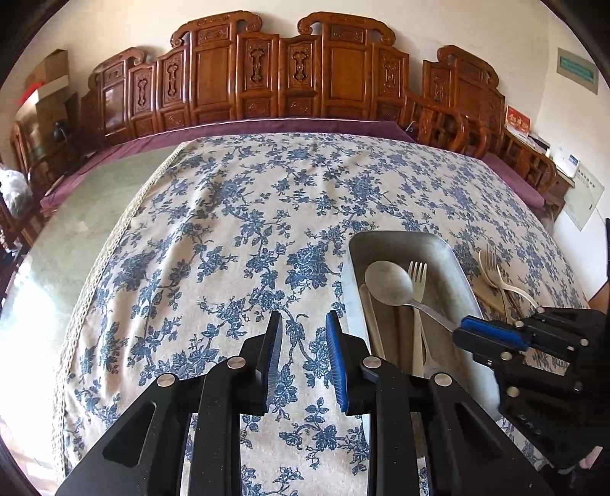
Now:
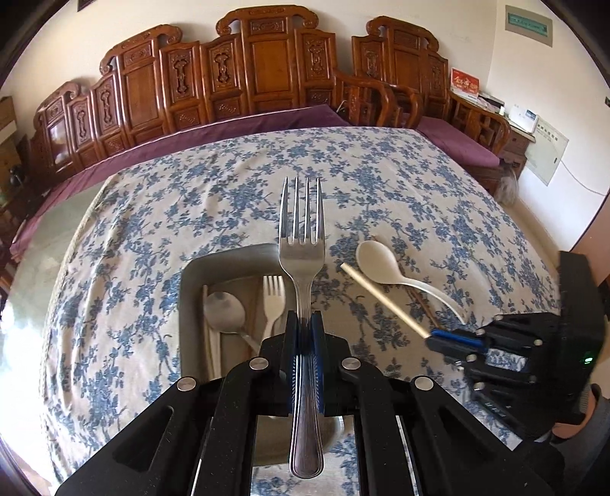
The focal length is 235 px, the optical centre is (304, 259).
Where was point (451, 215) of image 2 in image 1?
[524, 242]
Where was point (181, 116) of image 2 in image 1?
[251, 105]
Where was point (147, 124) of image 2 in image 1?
[214, 106]
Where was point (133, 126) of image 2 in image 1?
[198, 105]
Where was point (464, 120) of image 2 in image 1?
[515, 158]
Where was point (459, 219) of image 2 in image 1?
[530, 246]
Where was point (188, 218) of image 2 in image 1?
[306, 196]
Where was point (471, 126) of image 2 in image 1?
[521, 164]
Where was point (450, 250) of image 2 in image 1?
[528, 270]
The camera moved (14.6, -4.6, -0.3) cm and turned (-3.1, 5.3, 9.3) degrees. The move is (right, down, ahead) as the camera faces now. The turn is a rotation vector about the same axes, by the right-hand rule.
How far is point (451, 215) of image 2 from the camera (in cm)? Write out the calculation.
In image 1: (524, 242)
Lens distortion: too large to triangulate
Estimated depth: about 36.9 cm
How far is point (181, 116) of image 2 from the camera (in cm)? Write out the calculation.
In image 1: (251, 105)
Lens distortion: too large to triangulate
Estimated depth: about 93.5 cm
